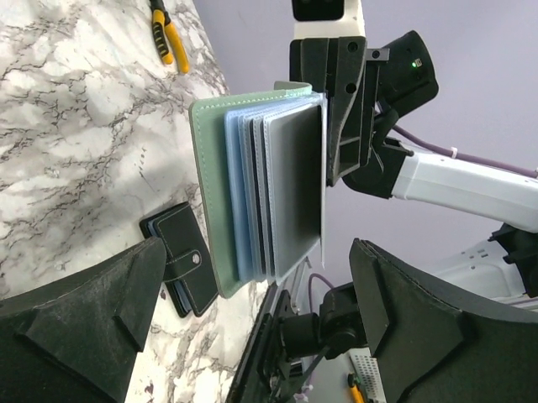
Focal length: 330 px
Looking at the green cover located at (x=206, y=112), would the card holder located at (x=189, y=277) have to come closer to the camera or go farther from it to end up there?
Closer.
What horizontal direction in the frame should the green cover located at (x=206, y=112) be shifted so that it lines up with the gripper?
Right.
Which way along the left-right axis of the frame is the hand from the card holder located at (x=189, y=277)?
Right.
Toward the card holder located at (x=189, y=277), does the green cover located at (x=206, y=112) need to move up or down in the image?
Down.
